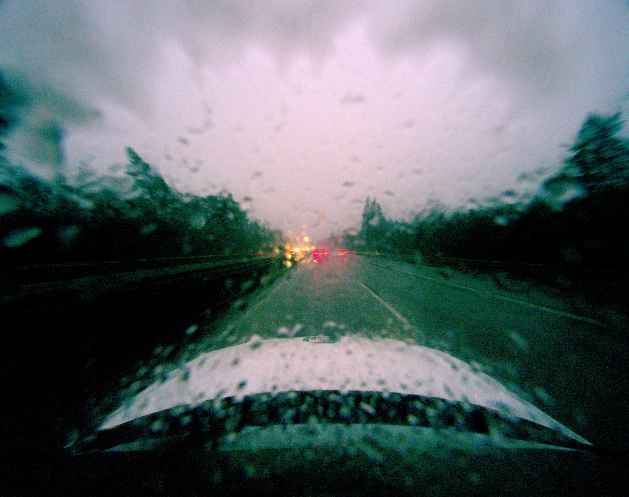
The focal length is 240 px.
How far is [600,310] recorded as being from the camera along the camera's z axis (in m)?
5.50

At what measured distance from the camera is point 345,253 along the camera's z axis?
41545 mm

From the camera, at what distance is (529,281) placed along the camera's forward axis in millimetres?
10673

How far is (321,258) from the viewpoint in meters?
27.1

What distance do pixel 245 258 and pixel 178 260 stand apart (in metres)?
6.27

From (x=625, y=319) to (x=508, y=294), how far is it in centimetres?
245

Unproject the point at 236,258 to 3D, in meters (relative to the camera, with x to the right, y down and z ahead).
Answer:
(-3.97, 0.52, 11.40)

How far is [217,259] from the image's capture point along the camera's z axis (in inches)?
340

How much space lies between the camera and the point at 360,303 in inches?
254

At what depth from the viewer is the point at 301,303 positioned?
6.64 metres

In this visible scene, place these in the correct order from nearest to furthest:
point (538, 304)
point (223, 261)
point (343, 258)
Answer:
point (538, 304), point (223, 261), point (343, 258)

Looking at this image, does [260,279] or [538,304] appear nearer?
[538,304]

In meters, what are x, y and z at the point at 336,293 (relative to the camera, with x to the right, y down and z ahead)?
(0.59, 1.56, 8.09)

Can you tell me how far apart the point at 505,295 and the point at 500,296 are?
14cm

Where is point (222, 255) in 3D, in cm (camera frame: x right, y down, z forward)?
(-389, 32, 951)

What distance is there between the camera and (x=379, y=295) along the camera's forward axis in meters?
7.52

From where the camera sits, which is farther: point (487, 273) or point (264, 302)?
point (487, 273)

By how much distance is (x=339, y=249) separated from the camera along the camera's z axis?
41.5 metres

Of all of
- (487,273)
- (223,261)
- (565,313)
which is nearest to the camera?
(565,313)

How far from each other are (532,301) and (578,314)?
117 centimetres

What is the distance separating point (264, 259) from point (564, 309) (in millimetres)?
14807

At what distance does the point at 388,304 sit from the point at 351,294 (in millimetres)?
1627

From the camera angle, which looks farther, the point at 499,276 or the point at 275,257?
the point at 275,257
